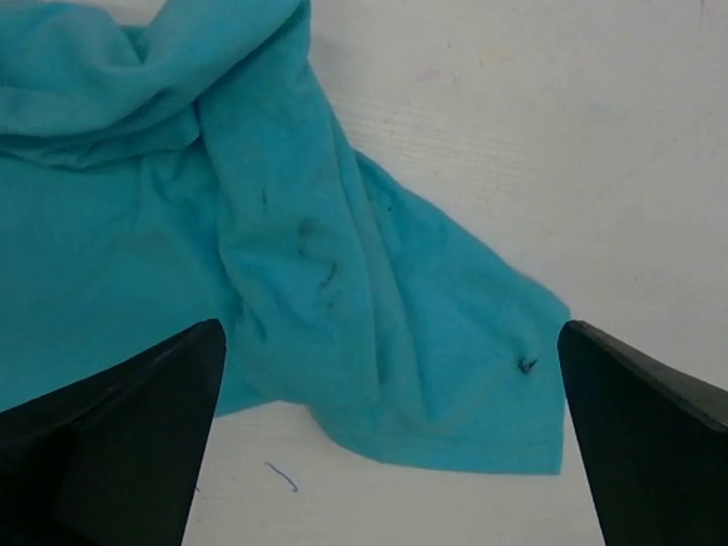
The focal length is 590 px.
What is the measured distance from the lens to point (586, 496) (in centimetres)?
35.1

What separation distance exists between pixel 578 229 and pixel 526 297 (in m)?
0.052

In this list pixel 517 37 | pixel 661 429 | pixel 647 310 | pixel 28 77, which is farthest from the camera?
pixel 647 310

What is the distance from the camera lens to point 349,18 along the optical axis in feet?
0.966

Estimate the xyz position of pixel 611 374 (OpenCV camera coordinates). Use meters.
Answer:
(0.049, 0.020, 0.114)

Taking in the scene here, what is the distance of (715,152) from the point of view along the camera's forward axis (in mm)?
338

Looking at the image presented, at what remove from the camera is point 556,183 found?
32.3cm

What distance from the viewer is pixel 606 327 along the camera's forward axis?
0.339m

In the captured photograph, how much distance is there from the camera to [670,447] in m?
0.089

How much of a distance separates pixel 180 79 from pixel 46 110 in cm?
5.7

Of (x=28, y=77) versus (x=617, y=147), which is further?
(x=617, y=147)

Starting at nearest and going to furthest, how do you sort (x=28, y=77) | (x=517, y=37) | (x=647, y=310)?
(x=28, y=77)
(x=517, y=37)
(x=647, y=310)

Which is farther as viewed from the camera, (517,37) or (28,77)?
(517,37)

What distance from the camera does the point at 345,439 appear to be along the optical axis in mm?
300

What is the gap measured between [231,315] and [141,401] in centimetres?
19.5

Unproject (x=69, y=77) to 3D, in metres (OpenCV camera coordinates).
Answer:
(-0.122, -0.081, 0.246)

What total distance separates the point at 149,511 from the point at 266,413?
206mm

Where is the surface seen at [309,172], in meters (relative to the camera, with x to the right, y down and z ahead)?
(-0.024, -0.044, 0.258)

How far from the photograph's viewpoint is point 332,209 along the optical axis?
0.260m

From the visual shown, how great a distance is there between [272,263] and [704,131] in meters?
0.266

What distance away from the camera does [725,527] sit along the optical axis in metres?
0.074

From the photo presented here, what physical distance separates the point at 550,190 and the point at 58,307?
26.2cm

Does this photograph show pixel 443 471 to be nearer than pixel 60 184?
No
